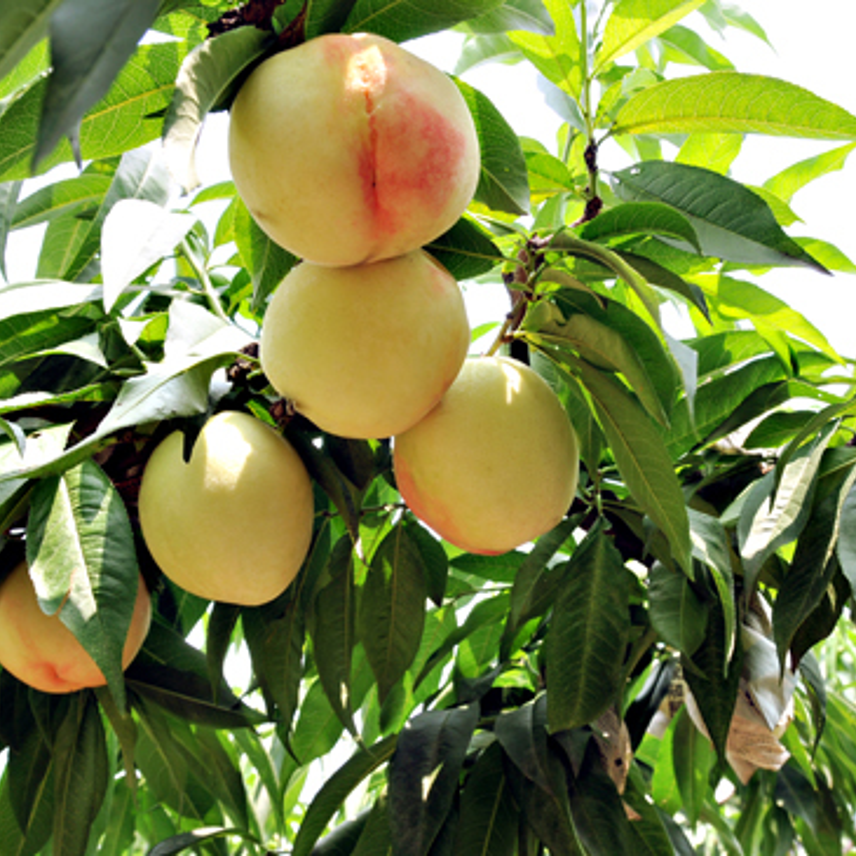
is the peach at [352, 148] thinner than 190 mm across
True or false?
True.
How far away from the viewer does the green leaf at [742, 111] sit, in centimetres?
The depth is 50.2 cm.
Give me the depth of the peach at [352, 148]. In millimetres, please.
407 mm from the camera.
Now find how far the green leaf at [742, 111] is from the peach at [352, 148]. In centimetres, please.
Best guess: 16.7 cm.
